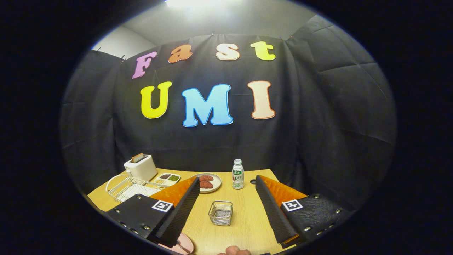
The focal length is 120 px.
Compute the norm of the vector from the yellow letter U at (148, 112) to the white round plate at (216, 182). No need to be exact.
78 cm
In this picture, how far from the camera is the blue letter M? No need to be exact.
74 cm
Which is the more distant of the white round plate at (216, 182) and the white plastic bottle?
the white round plate
